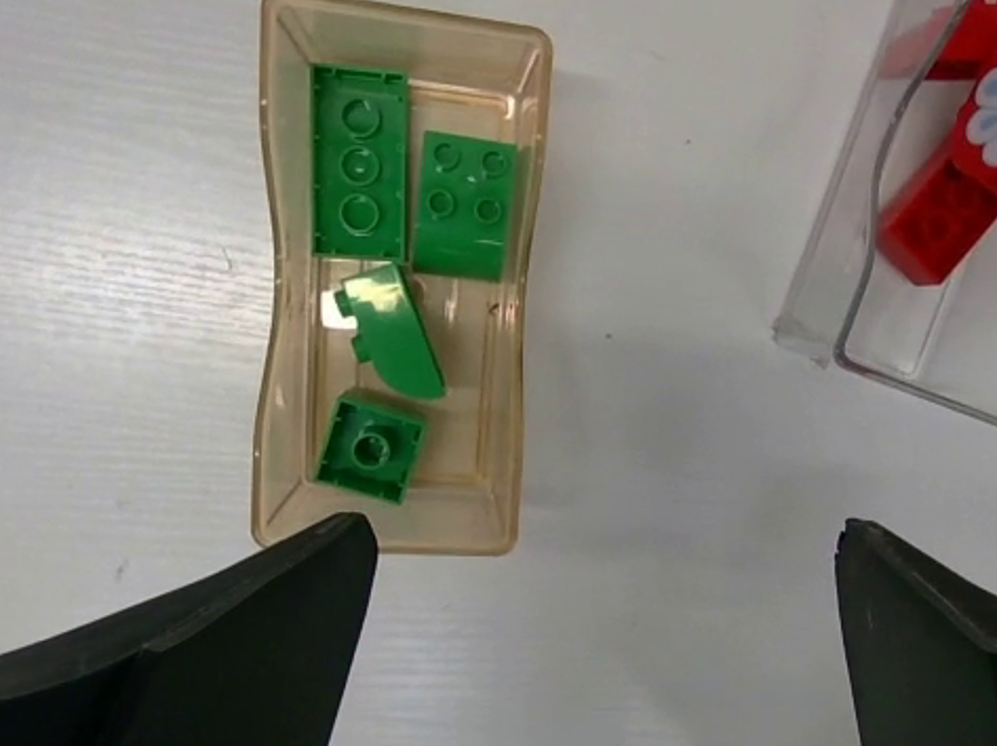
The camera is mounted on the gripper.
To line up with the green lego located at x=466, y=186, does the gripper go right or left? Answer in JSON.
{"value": "left"}
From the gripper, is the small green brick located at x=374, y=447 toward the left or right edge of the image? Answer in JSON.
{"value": "left"}
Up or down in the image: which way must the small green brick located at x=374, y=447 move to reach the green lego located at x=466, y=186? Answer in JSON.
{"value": "up"}
